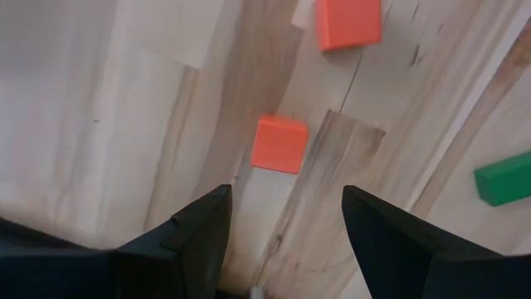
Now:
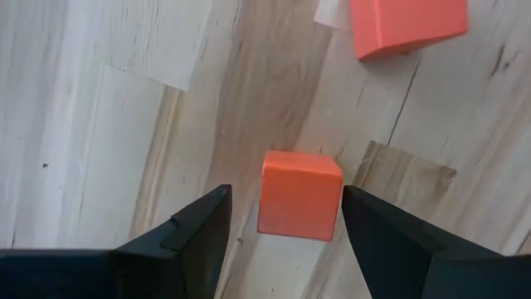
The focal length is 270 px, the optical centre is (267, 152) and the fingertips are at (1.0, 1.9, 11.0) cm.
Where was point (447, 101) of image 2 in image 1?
[381, 83]
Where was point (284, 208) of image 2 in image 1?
[268, 149]
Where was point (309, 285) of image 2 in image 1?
[285, 208]
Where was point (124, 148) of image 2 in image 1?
[154, 110]
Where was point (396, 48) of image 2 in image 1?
[340, 47]
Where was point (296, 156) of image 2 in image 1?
[277, 117]
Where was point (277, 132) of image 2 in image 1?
[264, 100]
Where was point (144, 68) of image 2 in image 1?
[171, 52]
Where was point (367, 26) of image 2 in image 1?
[323, 31]
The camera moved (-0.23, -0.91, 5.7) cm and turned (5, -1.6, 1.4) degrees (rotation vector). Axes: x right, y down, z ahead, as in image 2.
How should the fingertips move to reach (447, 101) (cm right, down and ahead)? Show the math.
Match in image 1: (381, 83)
Lens distortion: small
Without the rotation = (381, 83) rotated by (-5, 1.6, -1.4) degrees = (386, 104)
Disparity in x = 386 - 447 = -61 px
Pixels from centre = 386 - 267 = 119 px
Depth = (focal length * move right - pixels from centre * move ahead) / disparity = (270 * (-0.23) - 119 * 5.7) / (-61) = (-62.1 - 678.3) / (-61) = -740.4 / (-61) = 12.1 cm
Right of the camera = (x - centre x) * depth / focal length = (447 - 267) * 12.1 / 270 = 8.1 cm
Down from the camera = (y - centre y) * depth / focal length = (101 - 152) * 12.1 / 270 = -2.3 cm
From the fingertips = (right, down, depth) - fingertips = (8.1, -2.3, 12.1) - (1.0, 1.9, 11.0) = (7.1, -4.2, 1.1) cm
Between the fingers? no
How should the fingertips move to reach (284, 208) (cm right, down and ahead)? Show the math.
Match in image 1: (268, 149)
Lens distortion: small
Without the rotation = (268, 149) rotated by (-5, 1.6, -1.4) degrees = (276, 172)
Disparity in y = 172 - 208 = -36 px
Pixels from centre = 172 - 152 = 20 px
Depth = (focal length * move down - pixels from centre * move ahead) / disparity = (270 * (-0.91) - 20 * 5.7) / (-36) = (-245.7 - 114) / (-36) = -359.7 / (-36) = 10.0 cm
Right of the camera = (x - centre x) * depth / focal length = (284 - 267) * 10.0 / 270 = 0.6 cm
Down from the camera = (y - centre y) * depth / focal length = (208 - 152) * 10.0 / 270 = 2.1 cm
From the fingertips = (right, down, depth) - fingertips = (0.6, 2.1, 10.0) - (1.0, 1.9, 11.0) = (-0.4, 0.2, -1.0) cm
Between the fingers? yes
